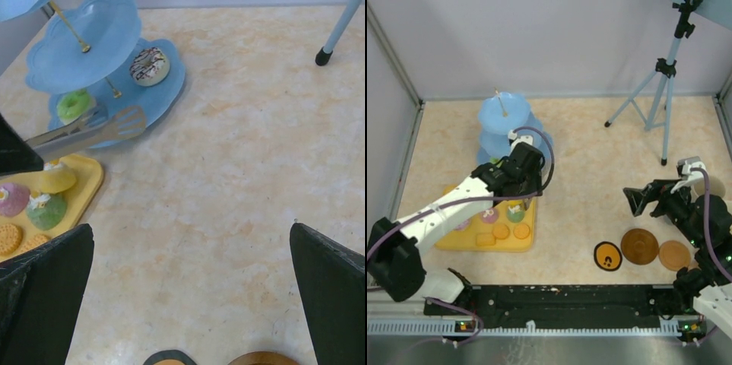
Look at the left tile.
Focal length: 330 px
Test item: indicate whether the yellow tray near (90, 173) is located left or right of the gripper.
I'm going with left.
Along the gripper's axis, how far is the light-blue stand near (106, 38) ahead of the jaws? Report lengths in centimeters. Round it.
Something like 40 cm.
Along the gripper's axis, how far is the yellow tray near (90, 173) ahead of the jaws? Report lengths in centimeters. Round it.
Around 26 cm forward.
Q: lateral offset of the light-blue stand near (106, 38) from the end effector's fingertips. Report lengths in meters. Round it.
Maybe 0.13 m left.
